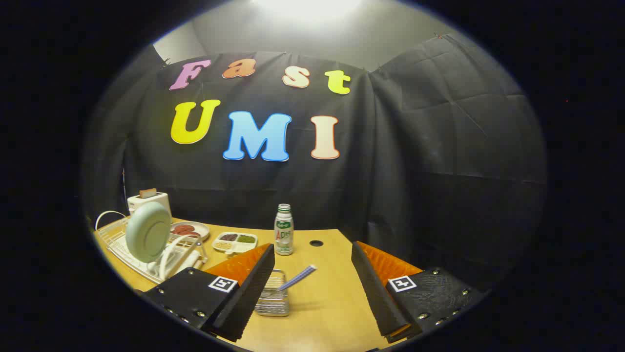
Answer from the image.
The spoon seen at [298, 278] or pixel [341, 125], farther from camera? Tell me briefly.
Pixel [341, 125] is more distant.

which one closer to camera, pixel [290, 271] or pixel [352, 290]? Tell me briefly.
Pixel [352, 290] is closer to the camera.

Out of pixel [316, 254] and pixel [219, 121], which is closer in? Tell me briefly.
Should be pixel [316, 254].

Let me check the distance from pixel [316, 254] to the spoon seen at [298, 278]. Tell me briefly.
About 29.0 cm apart.

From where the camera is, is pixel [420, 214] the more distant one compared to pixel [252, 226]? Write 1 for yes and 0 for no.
0

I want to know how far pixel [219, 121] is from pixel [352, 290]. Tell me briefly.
They're about 101.0 cm apart.

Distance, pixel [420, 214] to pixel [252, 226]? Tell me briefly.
Somewhere around 84.5 cm.

